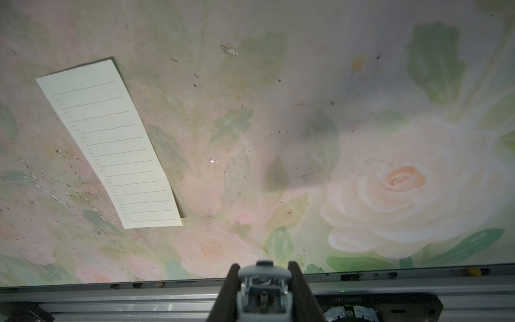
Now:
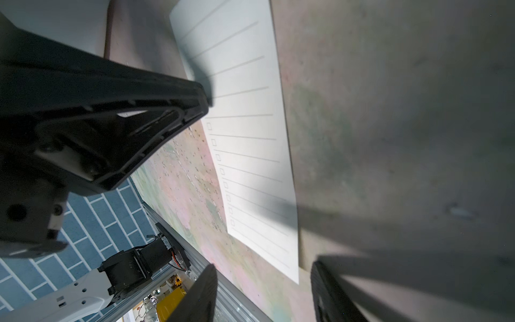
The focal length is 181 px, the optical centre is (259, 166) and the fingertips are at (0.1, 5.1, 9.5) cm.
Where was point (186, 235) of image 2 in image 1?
[46, 275]
